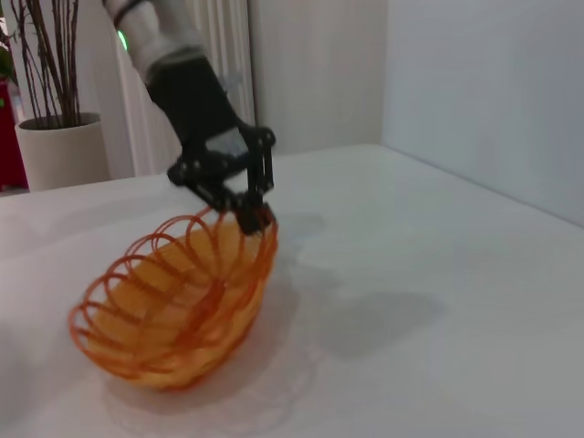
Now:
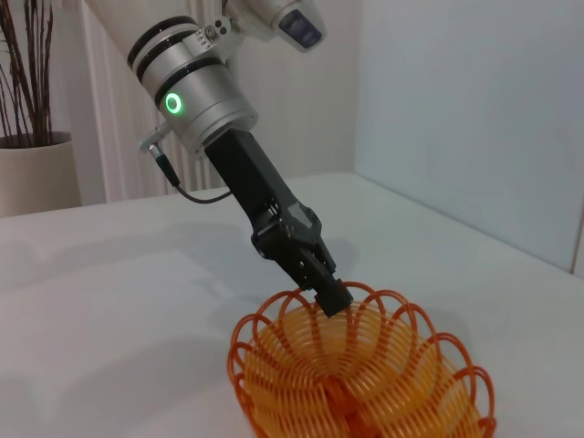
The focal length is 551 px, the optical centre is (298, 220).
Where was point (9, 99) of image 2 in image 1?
[38, 81]
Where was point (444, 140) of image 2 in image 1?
[474, 109]
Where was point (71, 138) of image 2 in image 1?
[100, 118]
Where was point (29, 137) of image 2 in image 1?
[58, 118]
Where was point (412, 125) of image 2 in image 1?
[441, 94]
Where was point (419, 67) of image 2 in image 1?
[447, 36]
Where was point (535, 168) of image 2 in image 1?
[566, 133]
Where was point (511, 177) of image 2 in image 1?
[542, 143]
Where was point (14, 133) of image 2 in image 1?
[43, 115]
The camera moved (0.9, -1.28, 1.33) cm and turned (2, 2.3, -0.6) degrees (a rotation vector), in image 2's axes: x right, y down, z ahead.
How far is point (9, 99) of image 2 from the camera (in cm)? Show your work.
Match in image 1: (38, 81)
Lens distortion: small
Corrected for the turn = (38, 81) rotated by (-2, -2.3, 0.6) degrees = (14, 96)
Parallax in x = 14 − 9 = 5 px, too small to triangulate
Depth by eye ≈ 214.8 cm
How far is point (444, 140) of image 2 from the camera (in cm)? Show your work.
Match in image 1: (474, 109)
Lens distortion: small
Corrected for the turn = (474, 109) rotated by (-2, -2.3, 0.6) degrees = (450, 132)
Parallax in y = 132 − 140 = -8 px, too small to triangulate
Depth by eye ≈ 71.5 cm
